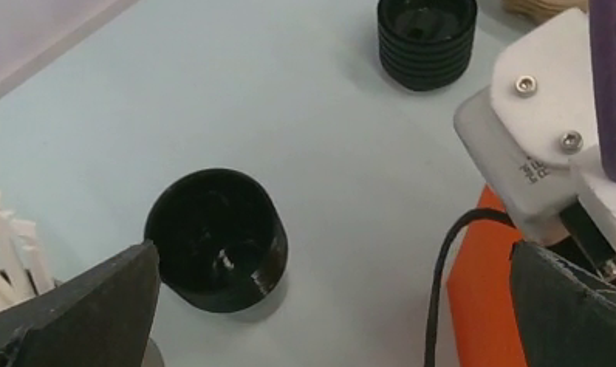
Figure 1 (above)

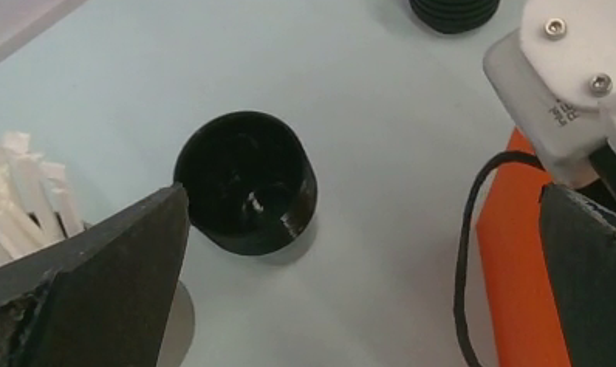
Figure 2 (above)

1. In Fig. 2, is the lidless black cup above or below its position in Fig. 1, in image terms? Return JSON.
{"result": "above"}
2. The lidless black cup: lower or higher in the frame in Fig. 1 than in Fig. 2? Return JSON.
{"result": "lower"}
